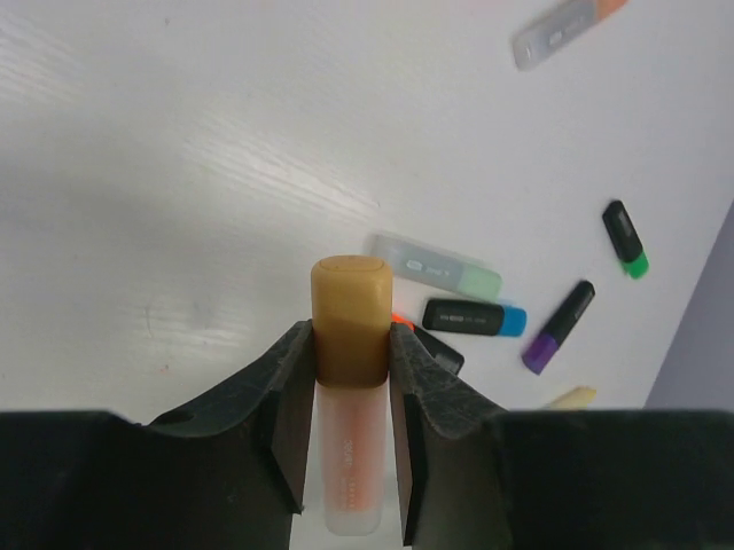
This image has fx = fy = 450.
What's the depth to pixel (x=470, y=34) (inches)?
11.3 in or so.
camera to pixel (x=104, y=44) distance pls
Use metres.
It's about 0.184 m away.
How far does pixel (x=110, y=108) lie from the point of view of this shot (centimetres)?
19.1 cm or so.
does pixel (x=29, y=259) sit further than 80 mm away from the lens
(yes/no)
Yes
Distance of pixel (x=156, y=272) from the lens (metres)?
I'd estimate 0.219 m.
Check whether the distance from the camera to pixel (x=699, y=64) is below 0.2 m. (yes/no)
No
